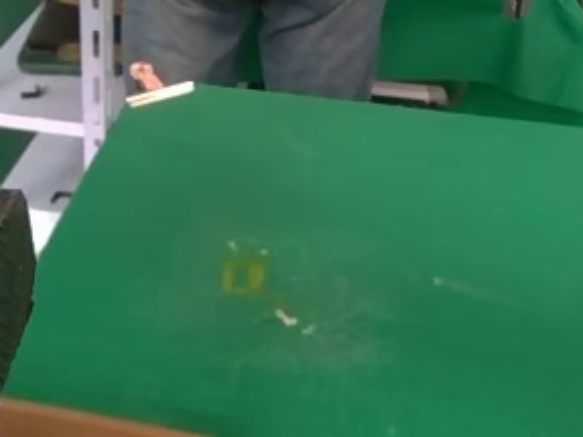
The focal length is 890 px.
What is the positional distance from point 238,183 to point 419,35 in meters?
0.704

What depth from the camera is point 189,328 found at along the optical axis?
0.648m

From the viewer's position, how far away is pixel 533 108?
1.416 m

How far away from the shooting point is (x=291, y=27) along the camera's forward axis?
1124mm

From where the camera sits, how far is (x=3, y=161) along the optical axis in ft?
6.871

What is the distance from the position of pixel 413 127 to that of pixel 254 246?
25.4 cm

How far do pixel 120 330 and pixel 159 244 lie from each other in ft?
0.323

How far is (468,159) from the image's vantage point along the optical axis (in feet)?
2.804

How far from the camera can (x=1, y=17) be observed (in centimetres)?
273.2

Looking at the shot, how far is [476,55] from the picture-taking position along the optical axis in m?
1.419

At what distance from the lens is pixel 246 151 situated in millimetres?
835

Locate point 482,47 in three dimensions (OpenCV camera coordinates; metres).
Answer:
(0.303, -0.274, 1.409)

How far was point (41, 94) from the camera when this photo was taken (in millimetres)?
1790

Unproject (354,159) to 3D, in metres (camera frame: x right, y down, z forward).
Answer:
(0.058, -0.057, 0.840)

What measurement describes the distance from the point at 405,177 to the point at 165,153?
224 millimetres

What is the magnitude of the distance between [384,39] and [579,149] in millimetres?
585

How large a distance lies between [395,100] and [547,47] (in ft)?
0.825

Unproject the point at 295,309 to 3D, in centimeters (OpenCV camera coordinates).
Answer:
(0.2, 6.7, 67.0)

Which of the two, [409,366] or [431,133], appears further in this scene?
[431,133]
